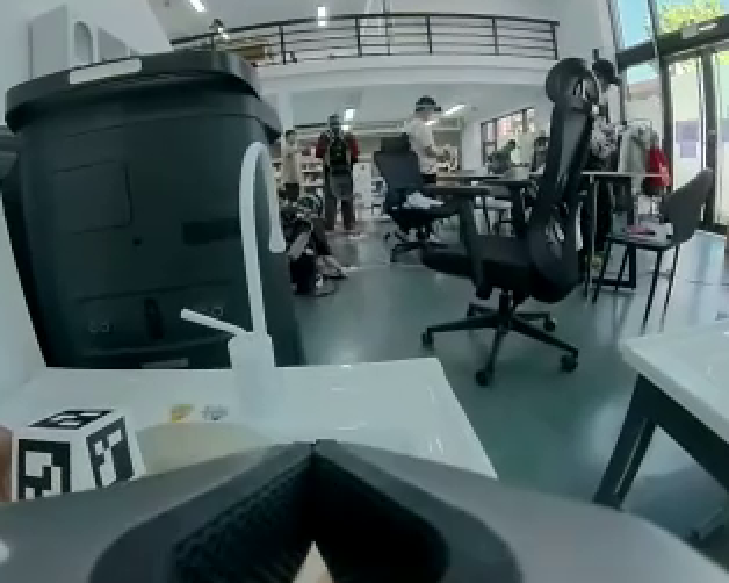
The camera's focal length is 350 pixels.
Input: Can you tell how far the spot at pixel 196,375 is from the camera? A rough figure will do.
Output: 0.51 meters
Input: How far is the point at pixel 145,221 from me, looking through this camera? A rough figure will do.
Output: 0.54 meters
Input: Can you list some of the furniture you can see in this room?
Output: Office chairs, tables and a dark chair with thin legs.
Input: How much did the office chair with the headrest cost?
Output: I can't tell that from the photo.
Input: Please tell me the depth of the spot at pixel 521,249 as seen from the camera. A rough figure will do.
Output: 1.30 meters
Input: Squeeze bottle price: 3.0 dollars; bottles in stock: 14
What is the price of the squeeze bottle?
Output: 3.0 dollars
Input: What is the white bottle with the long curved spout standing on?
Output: The white bottle is standing on a white table.
